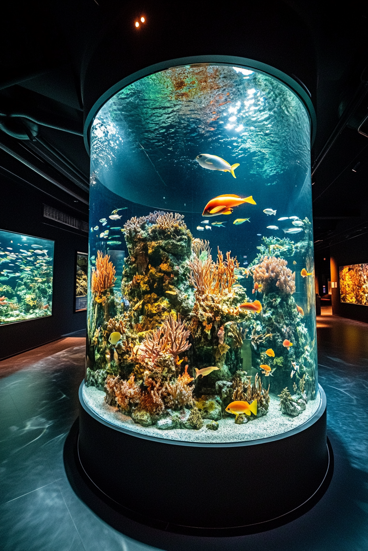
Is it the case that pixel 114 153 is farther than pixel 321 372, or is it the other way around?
pixel 321 372

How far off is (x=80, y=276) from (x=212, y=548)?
10.1 m

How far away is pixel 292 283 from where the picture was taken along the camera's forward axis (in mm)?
2674

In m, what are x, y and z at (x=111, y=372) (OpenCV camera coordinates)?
(-0.78, 1.05, 2.59)

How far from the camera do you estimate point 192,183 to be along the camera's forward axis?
252 cm

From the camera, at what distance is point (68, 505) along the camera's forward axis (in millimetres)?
2186

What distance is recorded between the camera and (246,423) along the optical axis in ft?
7.41

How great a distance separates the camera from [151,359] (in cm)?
234

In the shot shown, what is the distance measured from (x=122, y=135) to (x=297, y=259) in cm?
253

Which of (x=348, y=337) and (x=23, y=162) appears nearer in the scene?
(x=23, y=162)

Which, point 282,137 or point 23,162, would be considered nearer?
point 282,137

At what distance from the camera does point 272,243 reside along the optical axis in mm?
2664

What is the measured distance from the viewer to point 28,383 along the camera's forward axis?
5.05m

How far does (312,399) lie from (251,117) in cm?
313

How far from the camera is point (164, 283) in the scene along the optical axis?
103 inches

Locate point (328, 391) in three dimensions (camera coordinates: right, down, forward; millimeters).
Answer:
(2749, 2211, 4562)

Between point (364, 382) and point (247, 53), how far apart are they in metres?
5.95

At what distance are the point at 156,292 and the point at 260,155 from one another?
199 cm

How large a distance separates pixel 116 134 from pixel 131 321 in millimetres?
2252

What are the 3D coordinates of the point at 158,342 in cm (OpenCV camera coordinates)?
(-25, 65, 233)

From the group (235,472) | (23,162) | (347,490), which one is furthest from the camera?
(23,162)

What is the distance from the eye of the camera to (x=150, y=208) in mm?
2660

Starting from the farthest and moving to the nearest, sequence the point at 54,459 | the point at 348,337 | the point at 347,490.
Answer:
the point at 348,337, the point at 54,459, the point at 347,490
